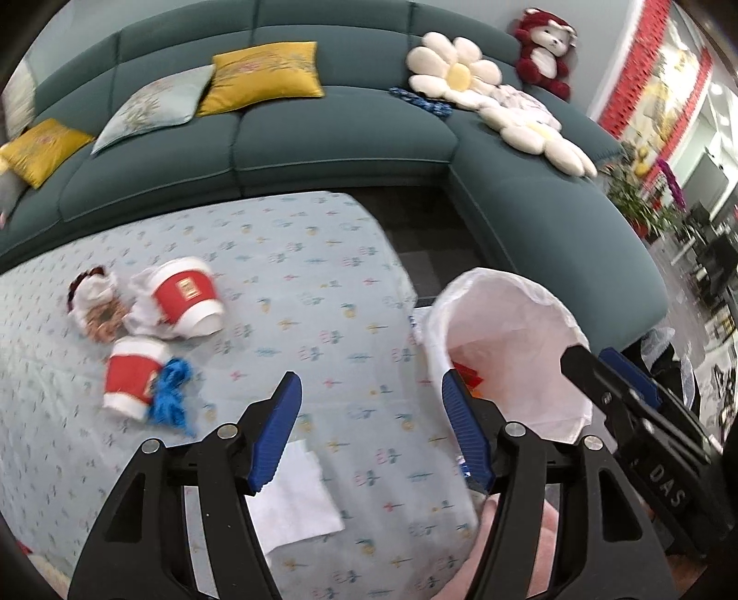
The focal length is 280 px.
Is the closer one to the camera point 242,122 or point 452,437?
point 452,437

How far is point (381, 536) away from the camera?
19.5 cm

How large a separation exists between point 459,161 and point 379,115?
29.3 cm

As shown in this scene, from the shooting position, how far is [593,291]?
0.491 m

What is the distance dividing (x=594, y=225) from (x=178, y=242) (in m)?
0.975

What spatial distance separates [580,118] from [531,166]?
0.875 m

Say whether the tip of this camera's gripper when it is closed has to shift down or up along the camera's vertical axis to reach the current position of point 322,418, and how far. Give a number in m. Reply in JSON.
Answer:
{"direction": "down", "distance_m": 0.079}

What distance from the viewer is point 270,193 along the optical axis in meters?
0.803

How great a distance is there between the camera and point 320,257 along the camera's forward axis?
14.27 inches

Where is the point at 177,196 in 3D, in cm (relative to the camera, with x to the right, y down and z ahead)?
(-57.3, -30.8, 66.3)

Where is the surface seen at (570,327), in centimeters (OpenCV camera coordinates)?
(29.3, 4.0, 34.0)

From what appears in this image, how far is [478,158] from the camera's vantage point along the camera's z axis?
74.9 cm

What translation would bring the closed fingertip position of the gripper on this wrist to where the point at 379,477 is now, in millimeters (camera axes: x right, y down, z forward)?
(9, 132, 98)

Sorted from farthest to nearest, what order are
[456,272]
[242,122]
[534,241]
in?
1. [456,272]
2. [242,122]
3. [534,241]

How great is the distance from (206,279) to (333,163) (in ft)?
1.990

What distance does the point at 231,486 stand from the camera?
0.055 m

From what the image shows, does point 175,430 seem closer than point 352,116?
Yes

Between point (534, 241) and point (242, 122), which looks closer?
point (534, 241)

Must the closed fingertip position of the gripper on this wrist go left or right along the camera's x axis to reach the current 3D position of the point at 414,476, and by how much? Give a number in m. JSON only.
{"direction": "right", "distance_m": 0.043}

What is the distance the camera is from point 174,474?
5.9 centimetres

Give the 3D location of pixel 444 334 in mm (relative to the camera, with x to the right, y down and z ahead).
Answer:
(76, 36, 285)

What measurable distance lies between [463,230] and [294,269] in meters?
0.962

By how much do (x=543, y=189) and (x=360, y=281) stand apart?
64.6 cm

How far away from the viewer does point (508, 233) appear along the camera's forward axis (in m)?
0.641

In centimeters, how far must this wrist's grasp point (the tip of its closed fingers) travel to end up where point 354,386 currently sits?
15.7

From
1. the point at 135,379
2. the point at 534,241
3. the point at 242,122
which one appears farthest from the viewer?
the point at 242,122

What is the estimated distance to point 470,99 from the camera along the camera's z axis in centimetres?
96.9
